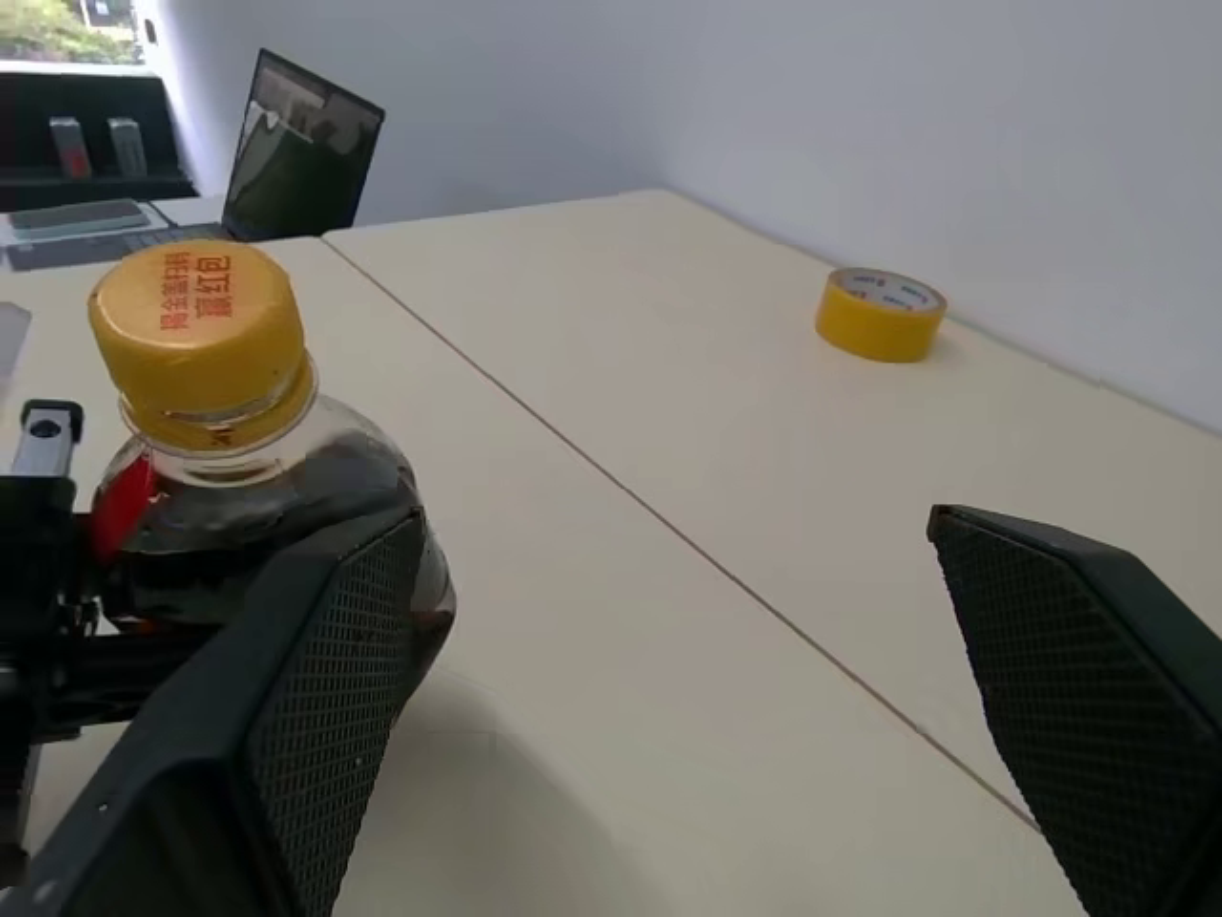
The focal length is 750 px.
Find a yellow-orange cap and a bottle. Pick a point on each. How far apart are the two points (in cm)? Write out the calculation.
Yellow-orange cap: pixel (197, 323), depth ≈ 11.0 cm
Bottle: pixel (239, 463), depth ≈ 12.8 cm
Difference in the image plane ≈ 2.1 cm
Depth difference = 12.8 − 11.0 = 1.8 cm
Total distance = √(difference in the image plane² + depth difference²) = √(2.1² + 1.8²) = 2.8 cm
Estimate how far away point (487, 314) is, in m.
0.481
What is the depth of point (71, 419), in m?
0.169
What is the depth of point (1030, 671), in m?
0.080
